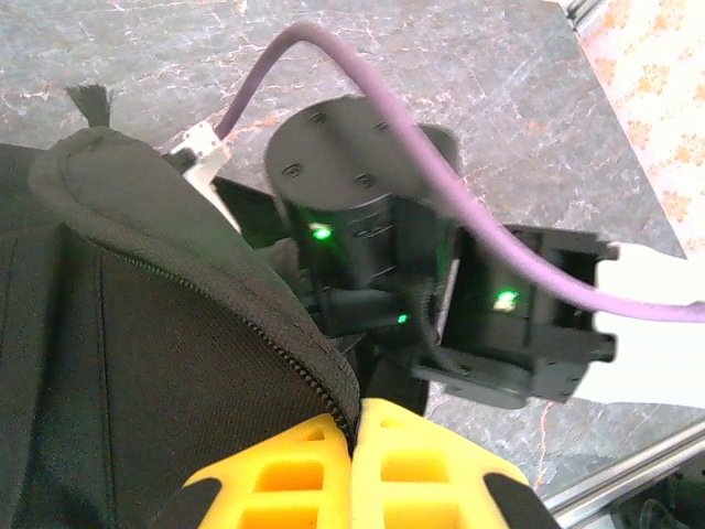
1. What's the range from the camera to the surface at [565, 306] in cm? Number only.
18.1
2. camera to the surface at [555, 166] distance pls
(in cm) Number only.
61.7
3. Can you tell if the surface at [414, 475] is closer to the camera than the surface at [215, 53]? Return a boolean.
True
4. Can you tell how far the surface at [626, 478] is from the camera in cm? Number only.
47.6
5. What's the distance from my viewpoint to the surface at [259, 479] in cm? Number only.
6.7
